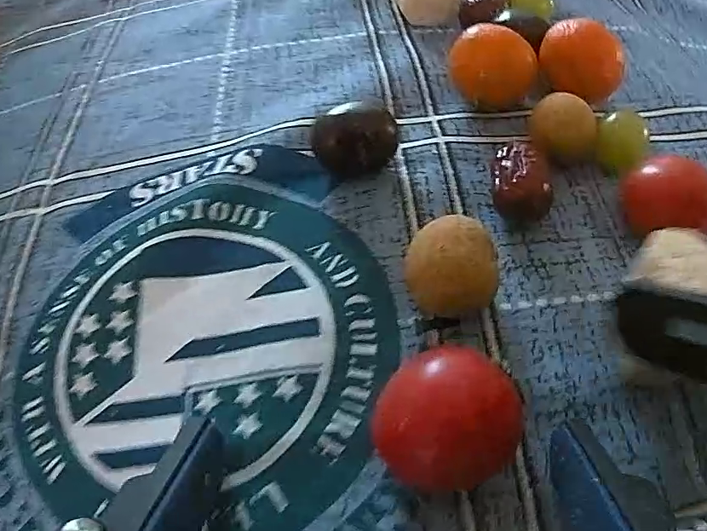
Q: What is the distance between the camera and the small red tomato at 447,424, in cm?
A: 10.3 centimetres
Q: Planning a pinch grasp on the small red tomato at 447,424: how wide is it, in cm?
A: 3.2 centimetres
